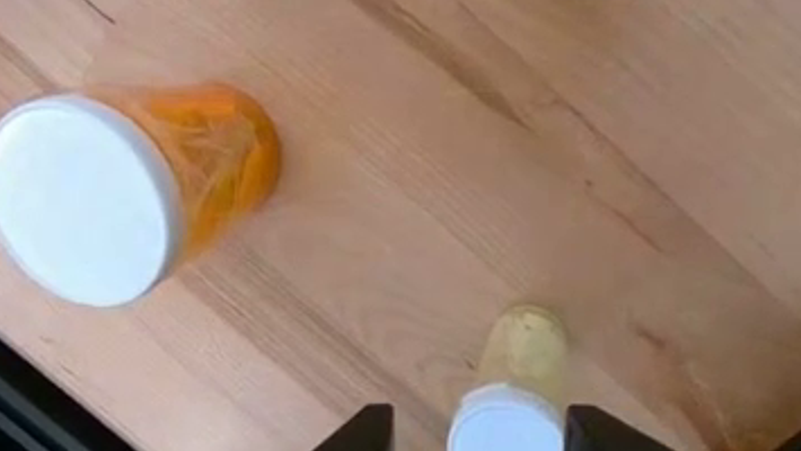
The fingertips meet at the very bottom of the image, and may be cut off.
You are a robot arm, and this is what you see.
- How much lateral travel brings the tool tip in line with the orange bottle near x=118, y=186 in cm? Don't use digits.
- left by seven centimetres
- distance from fingertips to the small yellow bottle near x=506, y=443 in cm? Don't use digits.
- five centimetres
- For the orange bottle near x=118, y=186, give the up-or-down offset from the gripper's boresight in the wrist image. Give it in cm. Don't use digits.
- up by three centimetres
- how far ahead along the gripper direction is the orange bottle near x=118, y=186
Give it in cm. Don't use digits.
- five centimetres
